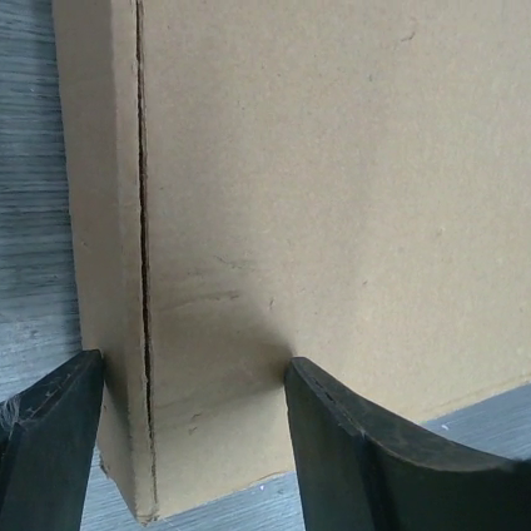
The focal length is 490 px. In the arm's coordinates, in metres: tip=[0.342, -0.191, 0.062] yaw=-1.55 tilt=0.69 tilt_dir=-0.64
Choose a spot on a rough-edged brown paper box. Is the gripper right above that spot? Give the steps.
Rough-edged brown paper box: pixel (348, 184)
Spot straight below the gripper: (189, 358)
Offset right in the image: about 0.046 m
Offset up in the image: about 0.051 m
Image right, in the arm's axes = (cos(yaw), sin(yaw)) = (cos(-1.55), sin(-1.55)) = (0.021, -1.000)
Image up, in the arm's axes = (-sin(yaw), cos(yaw)) = (1.000, 0.021)
Move = offset right * image right + offset up * image up = 0.046 * (0.021, -1.000) + 0.051 * (1.000, 0.021) = (0.052, -0.045) m
Goal = tip + move = (0.342, -0.191) + (0.052, -0.045) = (0.394, -0.236) m
Distance to move = sqrt(0.052^2 + (-0.045)^2) = 0.069 m
Lined up (within 0.02 m)? 0.069 >= 0.02, so no
